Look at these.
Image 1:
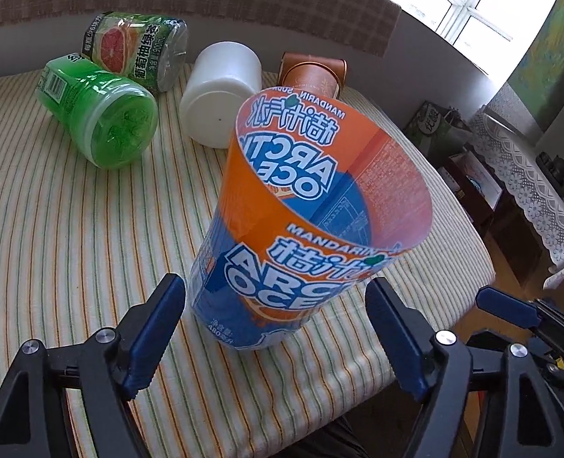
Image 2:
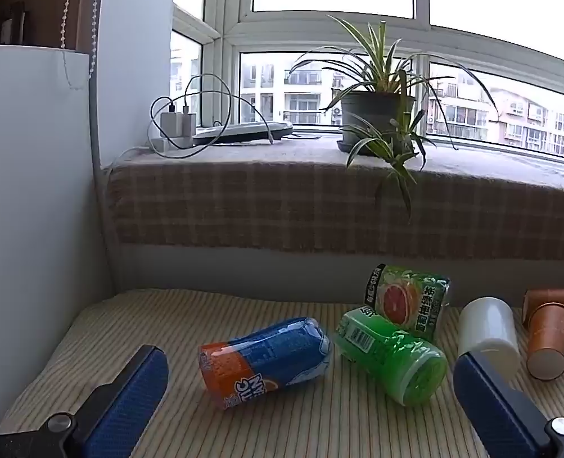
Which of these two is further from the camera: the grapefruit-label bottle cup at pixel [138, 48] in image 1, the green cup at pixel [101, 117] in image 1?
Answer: the grapefruit-label bottle cup
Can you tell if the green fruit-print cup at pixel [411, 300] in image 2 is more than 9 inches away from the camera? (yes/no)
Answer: yes
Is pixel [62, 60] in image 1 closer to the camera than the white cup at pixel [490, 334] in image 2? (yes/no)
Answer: yes
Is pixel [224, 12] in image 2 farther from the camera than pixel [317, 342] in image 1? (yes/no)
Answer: yes
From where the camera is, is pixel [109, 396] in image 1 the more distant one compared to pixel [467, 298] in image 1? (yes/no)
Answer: no
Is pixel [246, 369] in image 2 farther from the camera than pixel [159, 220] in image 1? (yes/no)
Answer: yes
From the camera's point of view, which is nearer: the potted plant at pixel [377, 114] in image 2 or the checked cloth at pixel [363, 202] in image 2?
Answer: the checked cloth
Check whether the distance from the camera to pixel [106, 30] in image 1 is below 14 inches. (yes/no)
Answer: yes
